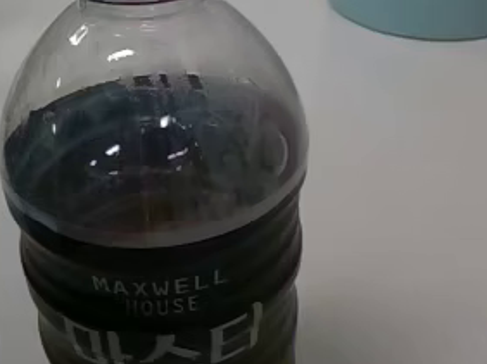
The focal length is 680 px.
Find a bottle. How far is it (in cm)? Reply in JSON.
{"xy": [156, 251], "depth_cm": 13.0}
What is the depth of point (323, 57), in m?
0.454
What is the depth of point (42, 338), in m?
0.166
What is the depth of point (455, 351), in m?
0.251
